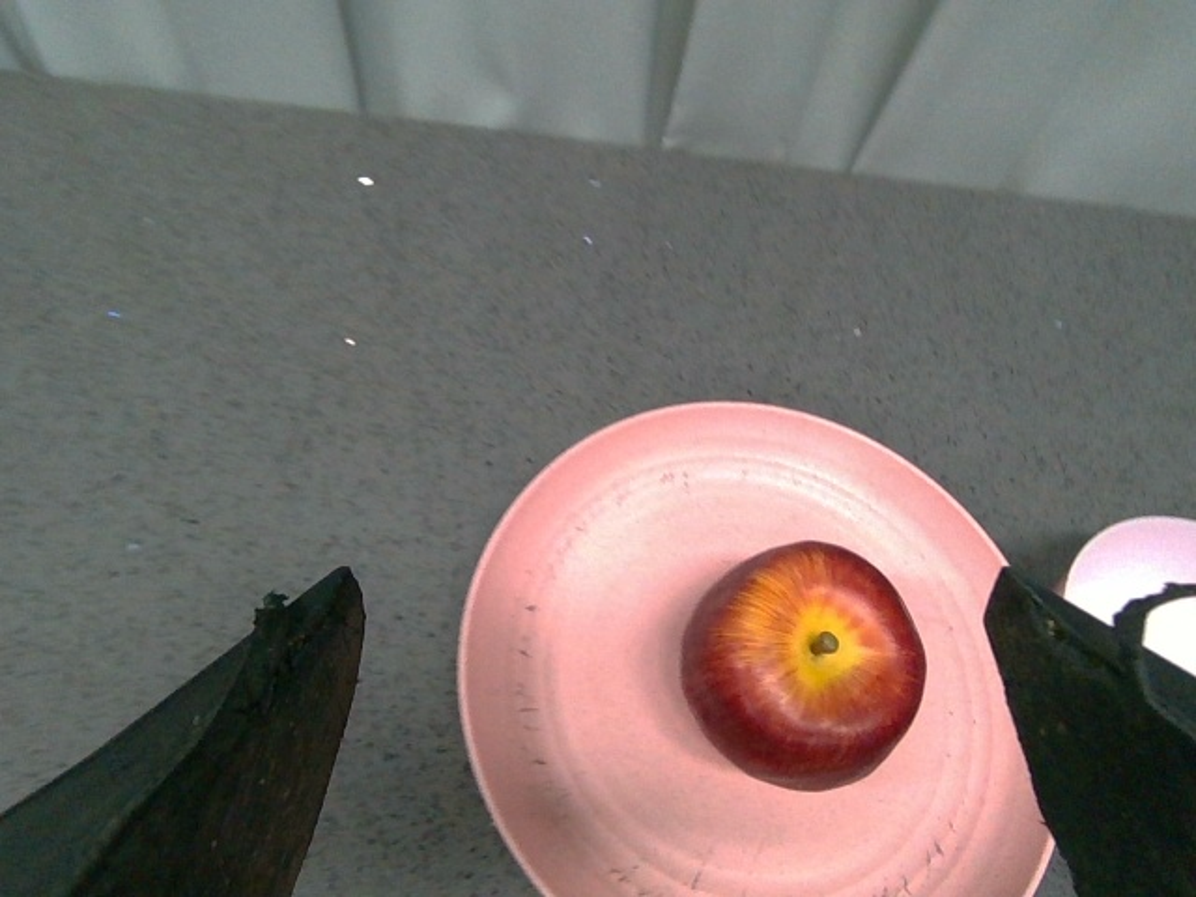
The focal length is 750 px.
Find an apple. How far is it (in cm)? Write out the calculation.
Location: (804, 658)
Endpoints: (719, 580), (890, 751)
Apparent size = √((890 − 719)² + (751 − 580)²) = 242 px
Real size ≈ 7.6 cm
Distance = focal length × real size ÷ apparent size = 750 × 7.6 ÷ 242 = 23.6 cm
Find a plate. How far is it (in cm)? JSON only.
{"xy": [612, 798], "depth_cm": 27.3}
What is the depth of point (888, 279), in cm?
45.4
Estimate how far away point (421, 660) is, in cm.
30.3
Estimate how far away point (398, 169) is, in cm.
47.4
